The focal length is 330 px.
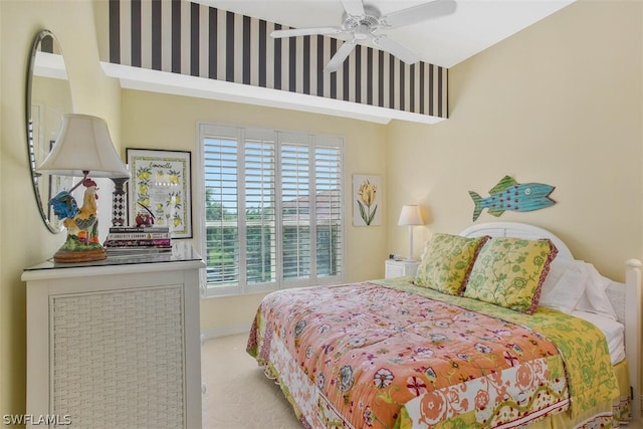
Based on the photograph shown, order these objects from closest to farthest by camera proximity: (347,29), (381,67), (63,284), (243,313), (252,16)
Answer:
1. (63,284)
2. (347,29)
3. (252,16)
4. (381,67)
5. (243,313)

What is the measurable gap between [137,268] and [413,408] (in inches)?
46.7

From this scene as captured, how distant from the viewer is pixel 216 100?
12.3ft

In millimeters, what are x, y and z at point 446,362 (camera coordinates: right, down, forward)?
(575, 679, 1498)

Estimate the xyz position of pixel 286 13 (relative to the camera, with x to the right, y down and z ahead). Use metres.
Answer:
(-0.28, -1.62, 2.63)

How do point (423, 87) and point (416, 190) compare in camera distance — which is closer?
point (423, 87)

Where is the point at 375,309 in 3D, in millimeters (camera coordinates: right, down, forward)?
(376, 667, 2277)

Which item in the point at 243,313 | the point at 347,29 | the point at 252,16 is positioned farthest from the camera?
the point at 243,313

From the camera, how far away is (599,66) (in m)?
2.39

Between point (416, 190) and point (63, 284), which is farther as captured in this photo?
point (416, 190)

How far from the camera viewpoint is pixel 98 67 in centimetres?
229

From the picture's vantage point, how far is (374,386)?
1387mm

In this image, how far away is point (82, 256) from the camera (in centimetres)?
119

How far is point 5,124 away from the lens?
101 centimetres

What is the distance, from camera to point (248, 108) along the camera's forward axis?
3.88m

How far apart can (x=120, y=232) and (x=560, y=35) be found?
343cm

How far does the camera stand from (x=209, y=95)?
3658 mm

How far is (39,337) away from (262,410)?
5.56ft

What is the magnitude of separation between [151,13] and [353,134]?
271 cm

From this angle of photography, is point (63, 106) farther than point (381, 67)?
No

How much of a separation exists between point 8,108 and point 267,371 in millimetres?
2310

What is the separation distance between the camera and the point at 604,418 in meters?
1.93

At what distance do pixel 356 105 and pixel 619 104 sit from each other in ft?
6.61
